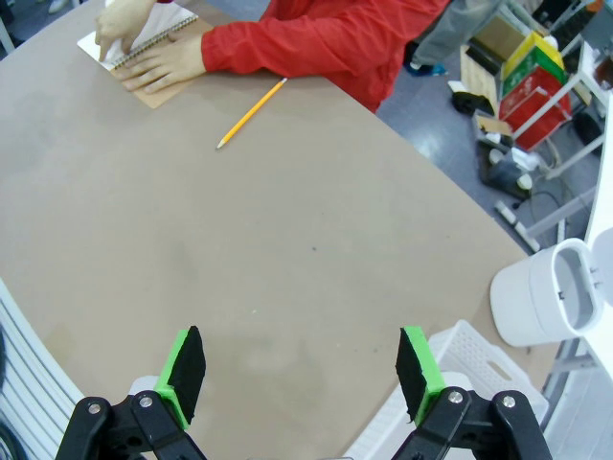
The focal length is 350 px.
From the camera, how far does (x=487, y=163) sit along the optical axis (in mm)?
1792

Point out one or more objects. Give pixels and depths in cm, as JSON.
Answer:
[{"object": "basket", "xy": [473, 358], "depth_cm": 40.5}]

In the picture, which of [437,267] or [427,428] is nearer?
[427,428]

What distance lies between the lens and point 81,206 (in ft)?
1.33

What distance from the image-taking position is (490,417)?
8.1 cm

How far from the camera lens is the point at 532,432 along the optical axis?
0.223 feet

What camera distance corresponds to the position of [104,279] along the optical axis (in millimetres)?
385

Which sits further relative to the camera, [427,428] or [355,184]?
[355,184]

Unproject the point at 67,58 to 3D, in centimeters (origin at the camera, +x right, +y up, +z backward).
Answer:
(-45.4, 33.9, -48.2)

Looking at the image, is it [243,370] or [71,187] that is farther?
[71,187]

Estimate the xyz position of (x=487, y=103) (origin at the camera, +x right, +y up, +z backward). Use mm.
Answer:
(1160, 868, -1911)

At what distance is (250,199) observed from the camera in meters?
0.46

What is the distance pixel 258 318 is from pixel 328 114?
1.099ft

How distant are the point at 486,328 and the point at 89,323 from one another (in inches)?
21.70

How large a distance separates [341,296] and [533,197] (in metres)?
1.96

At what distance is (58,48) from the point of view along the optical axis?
1.596 ft

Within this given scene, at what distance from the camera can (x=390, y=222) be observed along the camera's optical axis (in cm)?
49.1

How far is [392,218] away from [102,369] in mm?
440
